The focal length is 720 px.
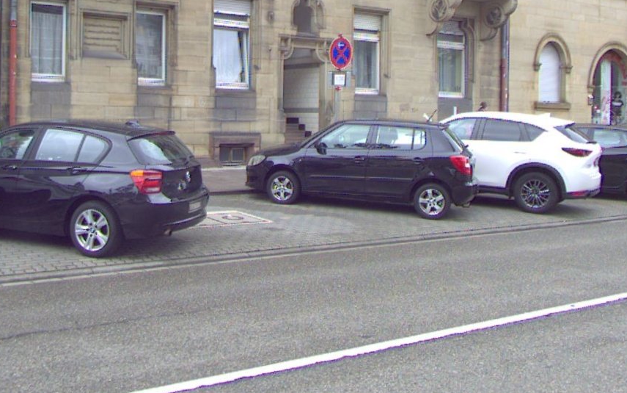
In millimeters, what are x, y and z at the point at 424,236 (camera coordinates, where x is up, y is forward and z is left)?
(-501, 10222, -1460)

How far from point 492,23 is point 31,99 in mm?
13587

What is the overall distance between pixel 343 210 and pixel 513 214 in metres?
2.94

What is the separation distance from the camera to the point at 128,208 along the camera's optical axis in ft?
25.1

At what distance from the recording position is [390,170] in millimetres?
12047

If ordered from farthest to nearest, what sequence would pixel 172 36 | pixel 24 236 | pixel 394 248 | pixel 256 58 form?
pixel 256 58, pixel 172 36, pixel 394 248, pixel 24 236

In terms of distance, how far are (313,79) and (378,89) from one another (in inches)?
77.8

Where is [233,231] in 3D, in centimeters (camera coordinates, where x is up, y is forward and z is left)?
(-44, 952, 106)

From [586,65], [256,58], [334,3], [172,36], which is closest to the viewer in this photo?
[172,36]

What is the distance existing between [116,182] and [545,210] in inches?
328

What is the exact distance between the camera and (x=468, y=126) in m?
13.9

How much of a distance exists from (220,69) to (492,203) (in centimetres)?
672

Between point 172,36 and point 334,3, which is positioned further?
point 334,3

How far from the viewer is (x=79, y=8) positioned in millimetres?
13861

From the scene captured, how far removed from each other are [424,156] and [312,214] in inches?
84.6

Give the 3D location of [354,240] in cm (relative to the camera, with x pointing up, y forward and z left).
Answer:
(-54, 985, -51)

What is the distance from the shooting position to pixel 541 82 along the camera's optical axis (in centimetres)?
2413

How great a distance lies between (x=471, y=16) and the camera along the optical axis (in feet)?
70.1

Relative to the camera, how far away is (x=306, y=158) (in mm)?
12398

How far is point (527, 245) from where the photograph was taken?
975 centimetres

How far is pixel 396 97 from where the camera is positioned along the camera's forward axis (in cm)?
1969

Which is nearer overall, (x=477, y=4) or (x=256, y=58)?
(x=256, y=58)

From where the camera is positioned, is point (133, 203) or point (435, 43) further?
point (435, 43)
